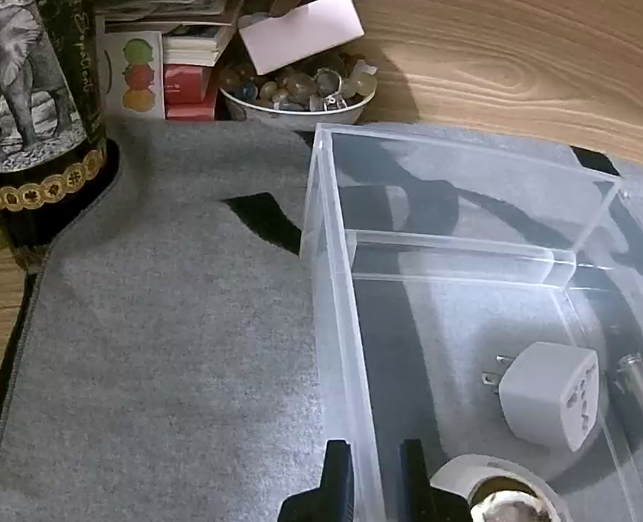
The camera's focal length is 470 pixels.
(1) Looking at this photo, what's the depth of the point at (286, 40)? (in mm) No need to be exact.
Solution: 273
(2) Estimate depth: the point at (564, 322). (in mm) No need to be exact.
Solution: 235
(3) I want to know how far the point at (214, 248) is from the camera. (in mm) No need to be exact.
Solution: 239
(4) Ranking the point at (259, 410) and the point at (425, 97) by distance from the camera, which comes out farther?
Solution: point at (425, 97)
(5) For this image, determine the depth of the point at (455, 123). (in mm) No need to be exact.
Solution: 407
(6) What distance is the point at (192, 89) from the camera at? (in mm) No need to be exact.
Solution: 259
